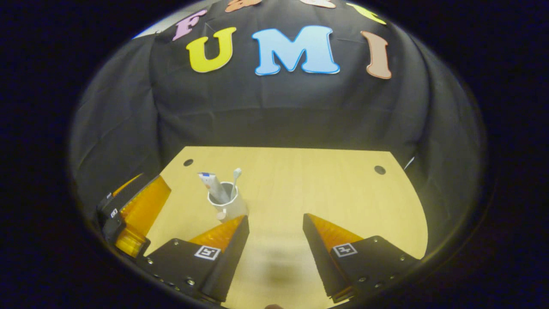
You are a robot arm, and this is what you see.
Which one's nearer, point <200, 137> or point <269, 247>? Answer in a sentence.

Point <269, 247> is nearer the lens.

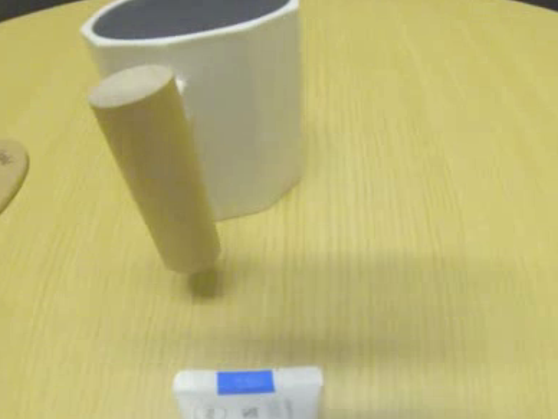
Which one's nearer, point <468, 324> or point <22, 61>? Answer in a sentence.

Point <468, 324> is nearer the lens.

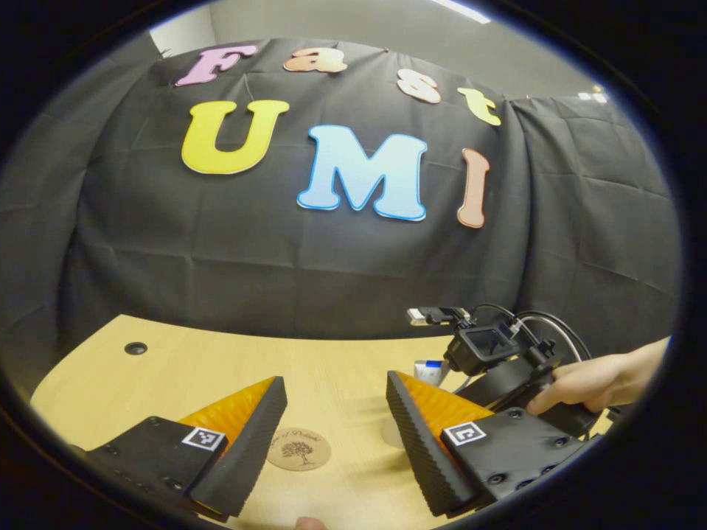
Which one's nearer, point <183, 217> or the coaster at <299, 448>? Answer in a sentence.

The coaster at <299, 448> is nearer the lens.

